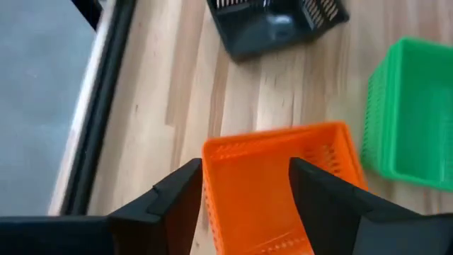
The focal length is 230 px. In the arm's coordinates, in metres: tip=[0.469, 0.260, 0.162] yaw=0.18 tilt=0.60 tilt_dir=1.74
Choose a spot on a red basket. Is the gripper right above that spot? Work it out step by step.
Red basket: pixel (272, 187)
Where the gripper would land: (236, 180)
Offset right in the image ~ 0.043 m
Offset up in the image ~ -0.008 m
Image right, in the arm's axes = (cos(yaw), sin(yaw)) = (cos(0.18), sin(0.18)) = (0.984, 0.179)
Image up, in the arm's axes = (-sin(yaw), cos(yaw)) = (-0.179, 0.984)
Move = offset right * image right + offset up * image up = 0.043 * (0.984, 0.179) + (-0.008) * (-0.179, 0.984) = (0.044, 0.000) m
Target = tip + move = (0.469, 0.260) + (0.044, 0.000) = (0.513, 0.260) m
Length of the move = sqrt(0.044**2 + 0.000**2) = 0.044 m
Lined up (within 0.02 m)? 0.044 >= 0.02, so no
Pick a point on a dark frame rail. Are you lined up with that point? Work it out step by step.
Dark frame rail: pixel (100, 106)
Where the gripper would land: (236, 180)
Offset right in the image ~ -0.163 m
Offset up in the image ~ 0.086 m
Image right, in the arm's axes = (cos(yaw), sin(yaw)) = (cos(0.18), sin(0.18)) = (0.984, 0.179)
Image up, in the arm's axes = (-sin(yaw), cos(yaw)) = (-0.179, 0.984)
Move = offset right * image right + offset up * image up = -0.163 * (0.984, 0.179) + 0.086 * (-0.179, 0.984) = (-0.176, 0.055) m
Target = tip + move = (0.469, 0.260) + (-0.176, 0.055) = (0.293, 0.315) m
Length of the move = sqrt((-0.176)**2 + 0.055**2) = 0.184 m
Lined up (within 0.02 m)? 0.184 >= 0.02, so no
